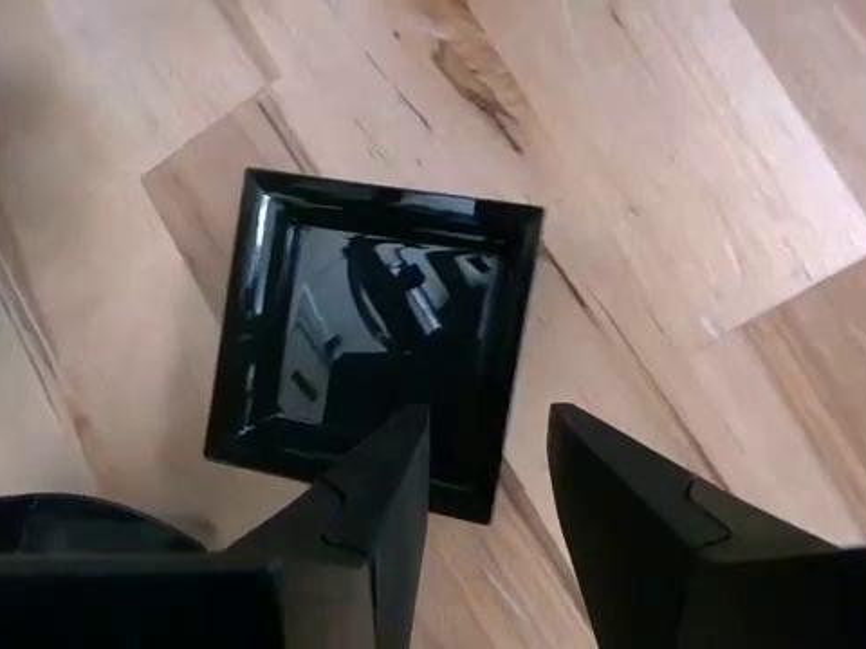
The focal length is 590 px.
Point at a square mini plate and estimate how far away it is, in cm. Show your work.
Location: (383, 276)
Edge pixels: (225, 320), (515, 365)
Apparent size = sqrt((515 - 225)^2 + (365 - 320)^2) = 293 px
True size ≈ 6.7 cm
Depth = focal length * true size / apparent size = 590 * 6.7 / 293 = 13.5 cm
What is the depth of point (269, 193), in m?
0.13
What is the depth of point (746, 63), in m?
0.12
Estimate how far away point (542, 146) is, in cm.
12.7
